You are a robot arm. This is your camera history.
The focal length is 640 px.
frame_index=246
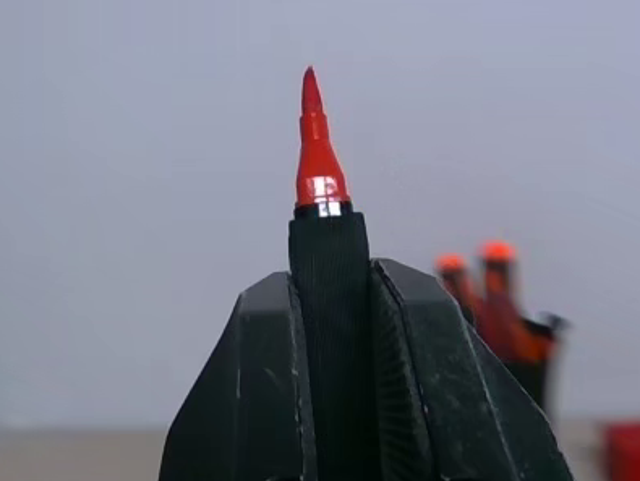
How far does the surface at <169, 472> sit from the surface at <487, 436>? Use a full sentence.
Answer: The distance separating the surface at <487, 436> and the surface at <169, 472> is roughly 3.1 cm.
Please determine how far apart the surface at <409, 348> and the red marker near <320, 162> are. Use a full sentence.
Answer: The distance of the surface at <409, 348> from the red marker near <320, 162> is about 4.3 cm.
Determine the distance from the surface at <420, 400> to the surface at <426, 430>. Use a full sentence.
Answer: The straight-line distance between the surface at <420, 400> and the surface at <426, 430> is 0.3 cm.
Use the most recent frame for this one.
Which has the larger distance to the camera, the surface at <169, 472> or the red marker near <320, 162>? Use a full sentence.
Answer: Of the surface at <169, 472> and the red marker near <320, 162>, the one farther from the camera is the red marker near <320, 162>.
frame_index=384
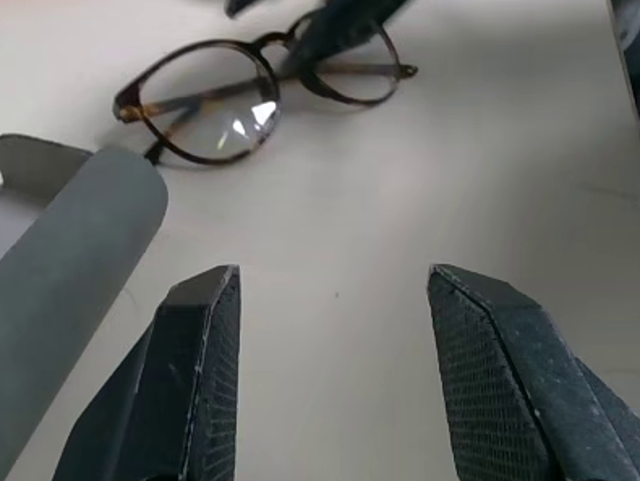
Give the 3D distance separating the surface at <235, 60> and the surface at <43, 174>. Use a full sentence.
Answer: The real-world distance between the surface at <235, 60> and the surface at <43, 174> is approximately 11.3 cm.
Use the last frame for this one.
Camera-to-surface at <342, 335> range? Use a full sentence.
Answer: The camera's distance to the surface at <342, 335> comes out to 17.1 cm.
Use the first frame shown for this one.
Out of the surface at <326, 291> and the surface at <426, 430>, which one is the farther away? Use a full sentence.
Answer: Between the surface at <326, 291> and the surface at <426, 430>, the greater distance from the camera belongs to the surface at <326, 291>.
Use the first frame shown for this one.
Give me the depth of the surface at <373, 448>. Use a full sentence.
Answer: The range from the camera to the surface at <373, 448> is 8.7 cm.
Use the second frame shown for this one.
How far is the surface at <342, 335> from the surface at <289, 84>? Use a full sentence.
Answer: The distance separating the surface at <342, 335> and the surface at <289, 84> is roughly 13.2 cm.
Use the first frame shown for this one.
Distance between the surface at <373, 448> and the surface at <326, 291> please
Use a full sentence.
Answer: As the crow flies, the surface at <373, 448> to the surface at <326, 291> is 2.3 cm.
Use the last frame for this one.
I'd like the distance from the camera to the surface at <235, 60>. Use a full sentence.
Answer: The distance between the lens and the surface at <235, 60> is 27.9 cm.
